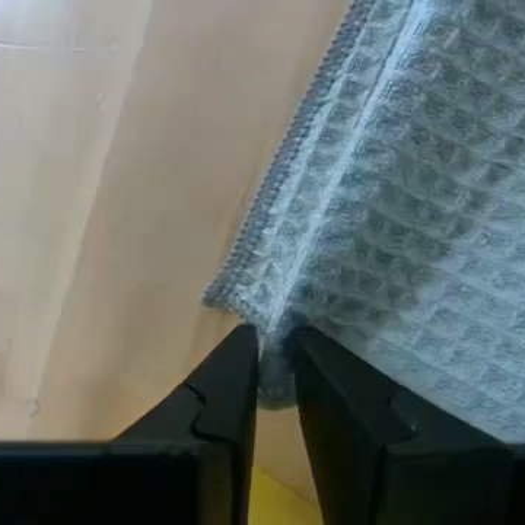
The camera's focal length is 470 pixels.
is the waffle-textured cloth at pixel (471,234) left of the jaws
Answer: no
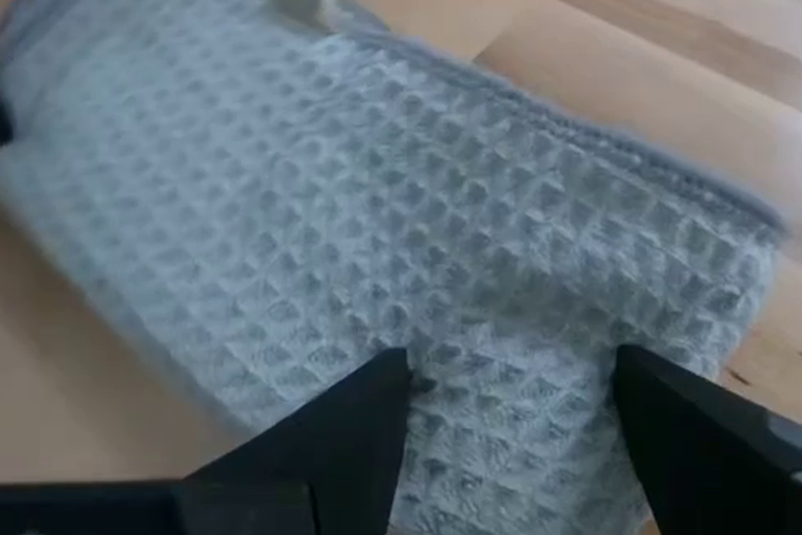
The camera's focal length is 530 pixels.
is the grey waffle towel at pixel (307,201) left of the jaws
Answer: yes
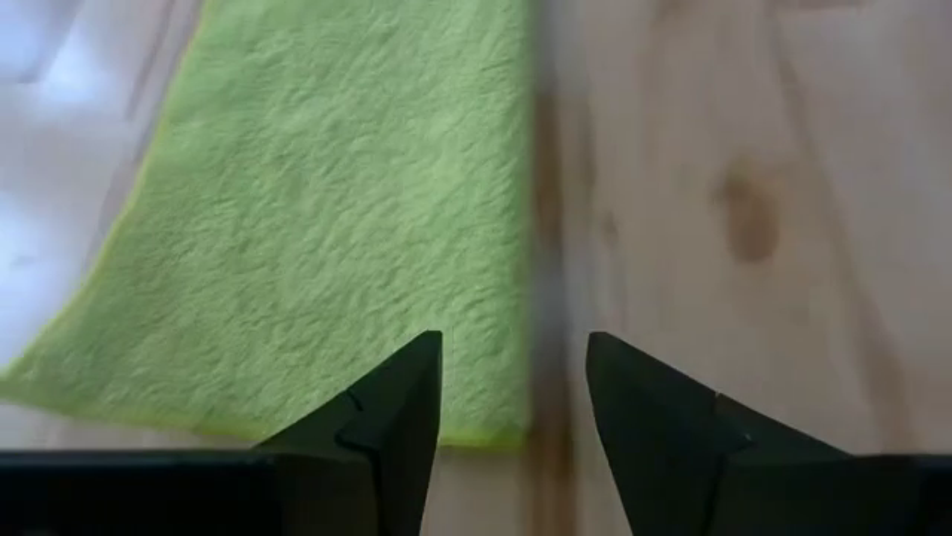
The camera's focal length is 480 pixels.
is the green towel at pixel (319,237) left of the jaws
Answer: yes
